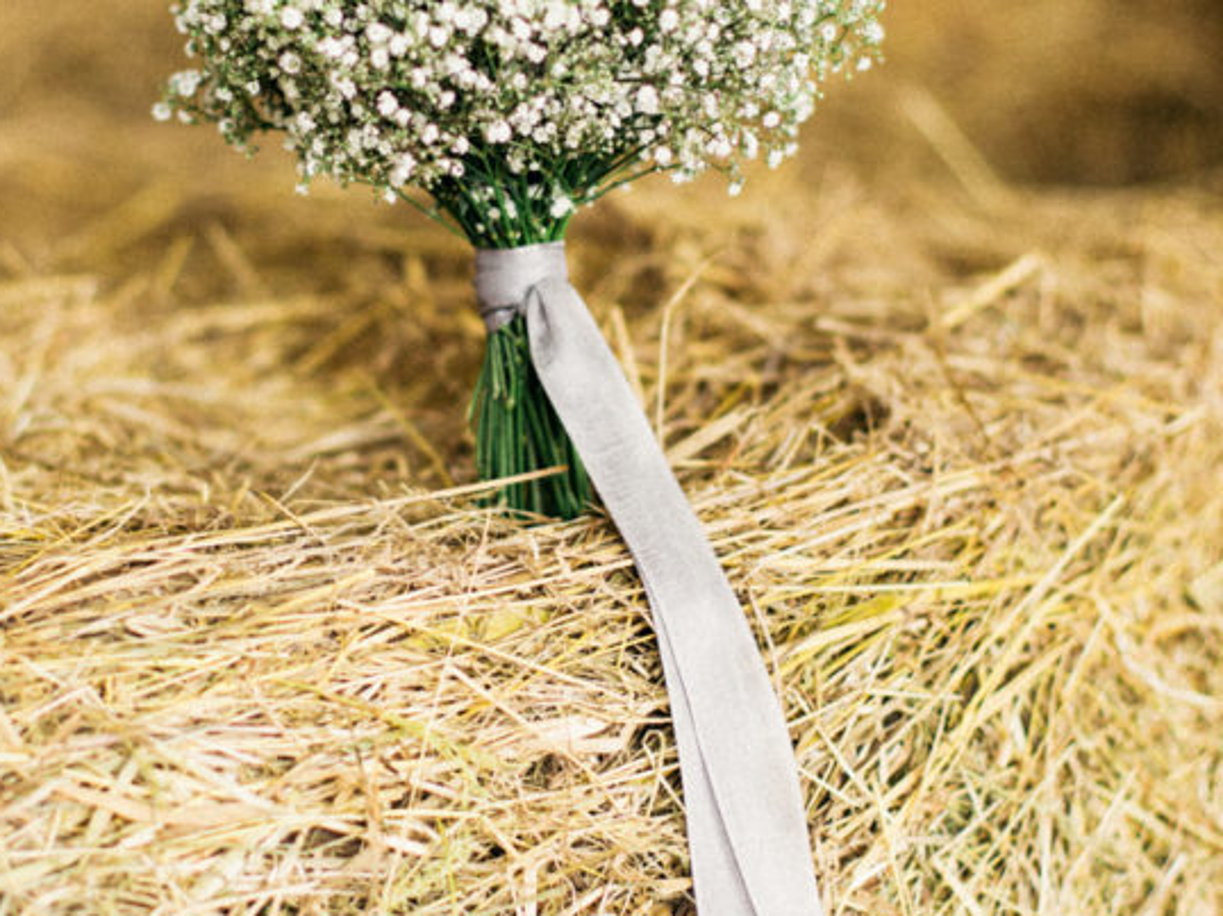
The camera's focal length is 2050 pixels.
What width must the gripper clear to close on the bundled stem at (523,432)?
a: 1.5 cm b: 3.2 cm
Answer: b
